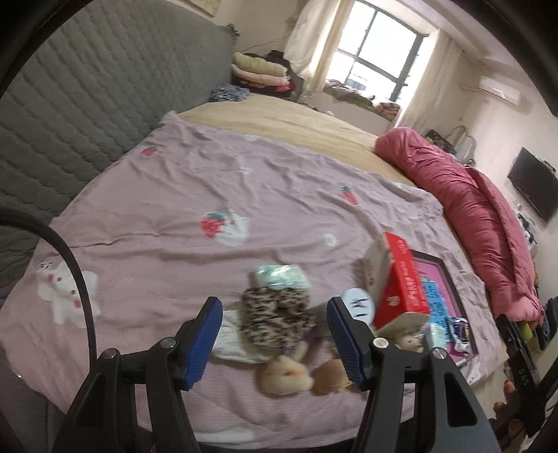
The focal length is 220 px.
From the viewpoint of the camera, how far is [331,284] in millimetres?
357

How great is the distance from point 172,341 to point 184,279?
22.0 centimetres

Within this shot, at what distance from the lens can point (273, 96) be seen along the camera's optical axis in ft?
5.046

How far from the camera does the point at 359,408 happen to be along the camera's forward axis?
21.9cm

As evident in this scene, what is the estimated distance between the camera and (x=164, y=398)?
4.5 cm

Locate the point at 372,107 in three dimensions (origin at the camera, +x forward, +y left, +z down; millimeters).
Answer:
(2365, -1375, -1931)

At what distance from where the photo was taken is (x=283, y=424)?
18.9 cm

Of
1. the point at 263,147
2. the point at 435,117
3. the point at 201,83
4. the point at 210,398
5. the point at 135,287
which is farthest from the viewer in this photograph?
the point at 435,117

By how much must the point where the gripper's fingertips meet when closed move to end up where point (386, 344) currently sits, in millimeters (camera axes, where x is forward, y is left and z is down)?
(-60, -44, 6)

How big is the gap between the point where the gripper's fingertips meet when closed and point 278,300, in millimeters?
131

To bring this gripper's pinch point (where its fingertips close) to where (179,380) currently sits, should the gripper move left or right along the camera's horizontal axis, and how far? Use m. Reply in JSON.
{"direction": "left", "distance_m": 0.034}

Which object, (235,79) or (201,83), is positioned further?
(235,79)

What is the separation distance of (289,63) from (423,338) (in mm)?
2743

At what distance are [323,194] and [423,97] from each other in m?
3.123

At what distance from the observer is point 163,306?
239mm

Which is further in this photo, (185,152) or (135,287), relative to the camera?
(185,152)

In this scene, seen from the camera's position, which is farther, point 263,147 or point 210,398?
point 263,147

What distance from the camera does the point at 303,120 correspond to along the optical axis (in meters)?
1.114

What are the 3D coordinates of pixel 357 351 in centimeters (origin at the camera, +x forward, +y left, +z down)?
(7.2, -3.2, 4.2)

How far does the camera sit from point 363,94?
234.9cm

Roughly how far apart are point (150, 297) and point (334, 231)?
0.378m

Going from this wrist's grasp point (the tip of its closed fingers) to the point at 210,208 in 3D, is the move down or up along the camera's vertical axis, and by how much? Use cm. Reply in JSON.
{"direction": "up", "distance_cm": 10.0}

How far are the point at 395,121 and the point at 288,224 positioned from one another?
10.164 feet

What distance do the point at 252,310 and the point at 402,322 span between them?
0.224 m

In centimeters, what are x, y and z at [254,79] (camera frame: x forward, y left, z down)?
(140.4, 18.0, -137.3)

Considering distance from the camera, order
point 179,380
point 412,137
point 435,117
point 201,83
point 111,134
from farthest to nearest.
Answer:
point 435,117 → point 412,137 → point 201,83 → point 111,134 → point 179,380

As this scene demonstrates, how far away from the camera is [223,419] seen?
0.178 m
